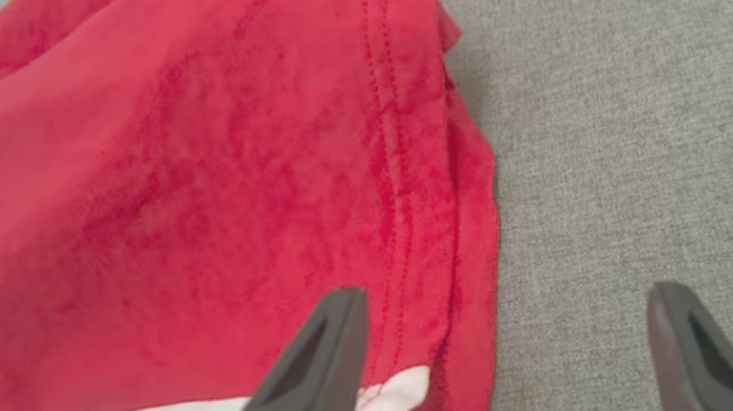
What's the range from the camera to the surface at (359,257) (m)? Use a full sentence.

The surface at (359,257) appears at a camera distance of 0.199m.

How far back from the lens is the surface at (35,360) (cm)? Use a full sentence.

The distance from the camera to the surface at (35,360) is 21.9cm.

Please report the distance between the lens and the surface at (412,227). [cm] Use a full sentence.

The surface at (412,227) sits 19.9cm from the camera.

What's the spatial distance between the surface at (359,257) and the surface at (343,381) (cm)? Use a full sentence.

The vector from the surface at (359,257) to the surface at (343,381) has a length of 10.3cm.

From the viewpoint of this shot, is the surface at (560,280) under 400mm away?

yes

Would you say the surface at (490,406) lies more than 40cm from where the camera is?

no

